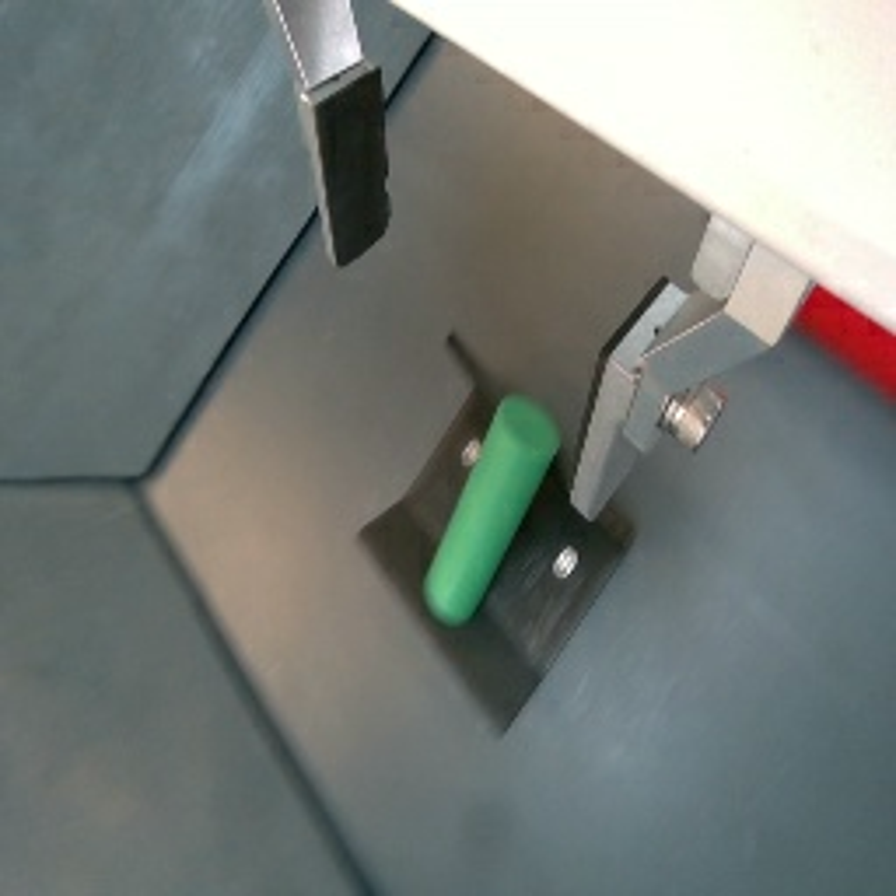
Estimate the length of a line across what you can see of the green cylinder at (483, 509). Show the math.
True size ≈ 3.0 cm
Edge pixels: (461, 498), (517, 526)
Size in the image = sqrt((517 - 461)^2 + (526 - 498)^2) = 63 px
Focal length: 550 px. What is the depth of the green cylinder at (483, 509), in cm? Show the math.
Depth = focal length * true size / size in the image = 550 * 3.0 / 63 = 26.2 cm
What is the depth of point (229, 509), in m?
0.402
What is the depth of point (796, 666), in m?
0.283
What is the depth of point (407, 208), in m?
0.393
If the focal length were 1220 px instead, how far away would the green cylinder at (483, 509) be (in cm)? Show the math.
Depth = focal length * true size / size in the image = 1220 * 3.0 / 63 = 58.1 cm
